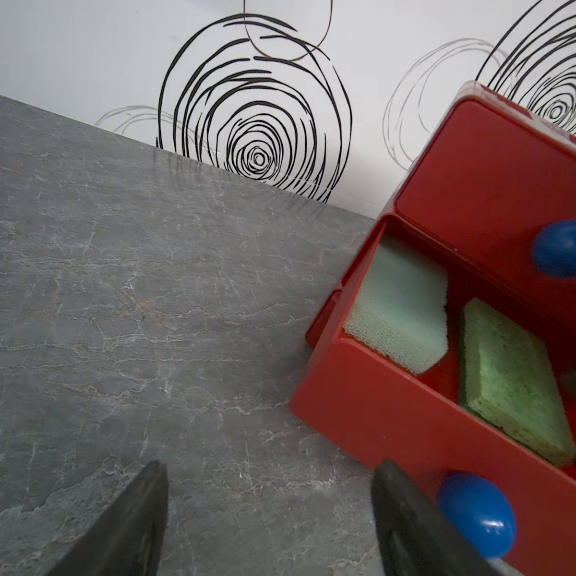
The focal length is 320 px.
**Question:** If you number the objects in this photo along a horizontal line so that the light green sponge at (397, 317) gets a smaller number than the round blue knob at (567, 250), do you start counting from the right or left?
**Answer:** Left

**Question:** A bar sliding in from the right side of the image would reach which one last, the round blue knob or the light green sponge?
**Answer:** The light green sponge

